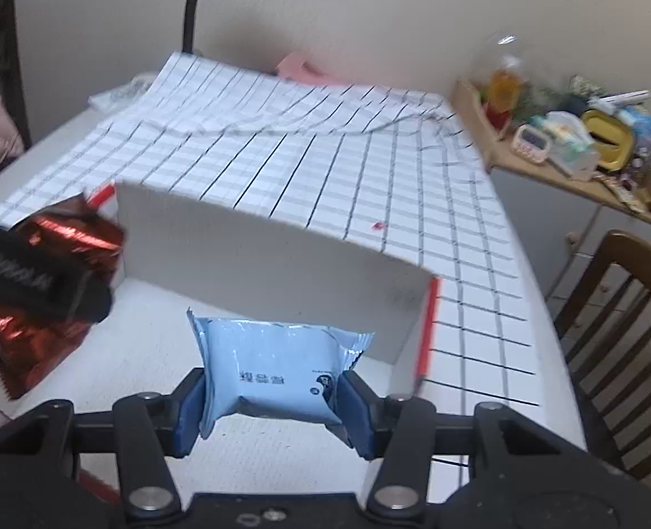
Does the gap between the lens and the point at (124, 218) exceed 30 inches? nope
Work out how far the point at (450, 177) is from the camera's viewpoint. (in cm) 68.3 centimetres
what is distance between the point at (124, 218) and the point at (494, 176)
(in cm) 65.8 centimetres
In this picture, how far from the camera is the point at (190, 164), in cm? 57.7 centimetres
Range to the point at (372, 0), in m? 0.845 metres
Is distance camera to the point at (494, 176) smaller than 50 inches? yep
